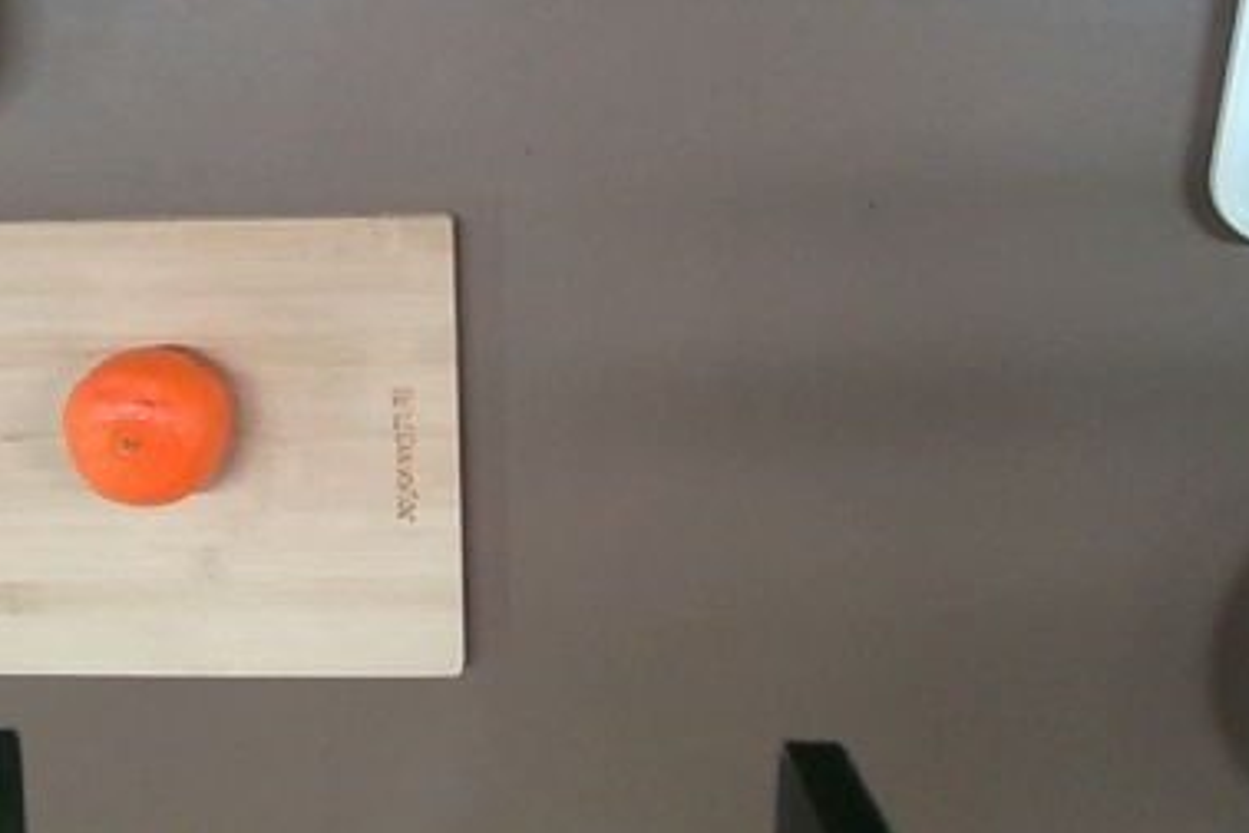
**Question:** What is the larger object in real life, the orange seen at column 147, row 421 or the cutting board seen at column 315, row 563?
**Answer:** The cutting board

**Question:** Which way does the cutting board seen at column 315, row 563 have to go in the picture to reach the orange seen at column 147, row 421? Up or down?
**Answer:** Up

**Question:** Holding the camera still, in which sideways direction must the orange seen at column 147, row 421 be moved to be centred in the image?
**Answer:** Right

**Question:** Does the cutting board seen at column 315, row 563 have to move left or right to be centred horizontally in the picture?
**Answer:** Right

